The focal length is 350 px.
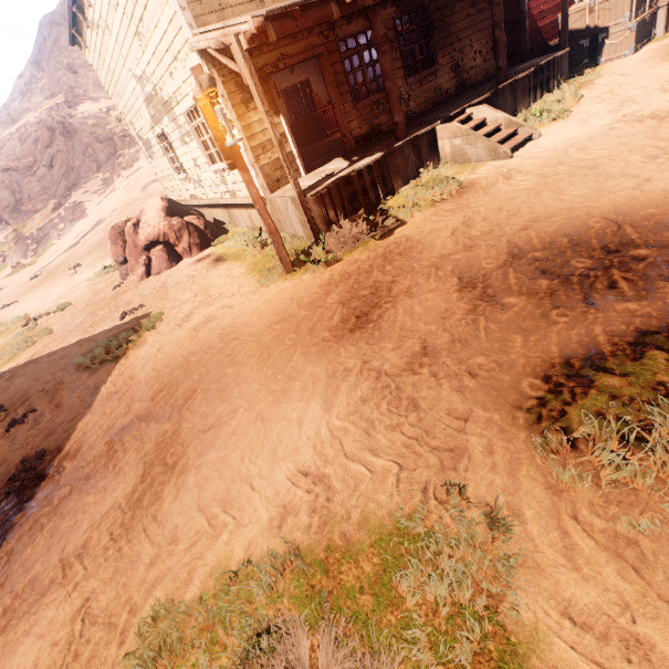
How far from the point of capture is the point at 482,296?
4133mm

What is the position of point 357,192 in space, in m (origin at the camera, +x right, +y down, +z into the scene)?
(0.50, -3.09, 7.72)

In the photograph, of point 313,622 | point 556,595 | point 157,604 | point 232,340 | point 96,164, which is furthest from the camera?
point 96,164

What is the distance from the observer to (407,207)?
7.17 m

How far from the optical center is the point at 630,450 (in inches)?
88.2

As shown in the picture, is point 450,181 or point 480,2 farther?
point 480,2

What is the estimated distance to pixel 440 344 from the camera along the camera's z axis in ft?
12.2

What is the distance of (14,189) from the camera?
110 feet

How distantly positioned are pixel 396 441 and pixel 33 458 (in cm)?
498

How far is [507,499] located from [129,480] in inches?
141

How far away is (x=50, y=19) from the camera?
41118mm

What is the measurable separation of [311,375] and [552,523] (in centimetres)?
258

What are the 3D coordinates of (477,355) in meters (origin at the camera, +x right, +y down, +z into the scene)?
(1.37, 0.20, 3.43)

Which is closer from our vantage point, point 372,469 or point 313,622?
point 313,622

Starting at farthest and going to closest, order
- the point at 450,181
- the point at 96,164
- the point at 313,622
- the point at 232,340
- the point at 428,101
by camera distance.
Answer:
the point at 96,164 → the point at 428,101 → the point at 450,181 → the point at 232,340 → the point at 313,622

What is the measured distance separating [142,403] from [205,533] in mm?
2645

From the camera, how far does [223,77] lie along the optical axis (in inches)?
286

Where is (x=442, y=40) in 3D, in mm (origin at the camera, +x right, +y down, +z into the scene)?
(3118, -8477, 10200)

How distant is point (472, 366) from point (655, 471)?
1.44m

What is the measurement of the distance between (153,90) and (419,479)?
1233 centimetres

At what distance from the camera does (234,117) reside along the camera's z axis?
7580 millimetres

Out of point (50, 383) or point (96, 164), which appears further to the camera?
point (96, 164)

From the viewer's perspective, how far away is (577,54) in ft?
40.4
